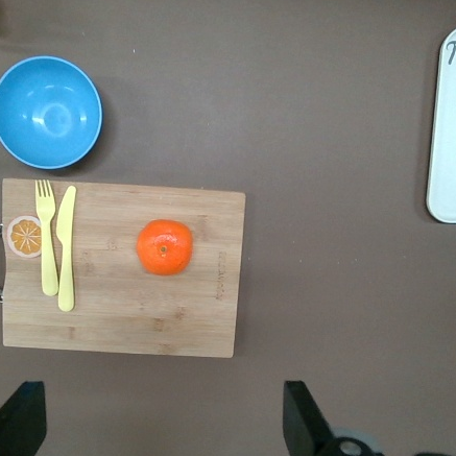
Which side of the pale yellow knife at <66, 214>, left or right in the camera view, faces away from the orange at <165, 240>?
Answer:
left
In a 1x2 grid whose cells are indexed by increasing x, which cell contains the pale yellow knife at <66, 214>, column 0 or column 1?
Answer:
column 0
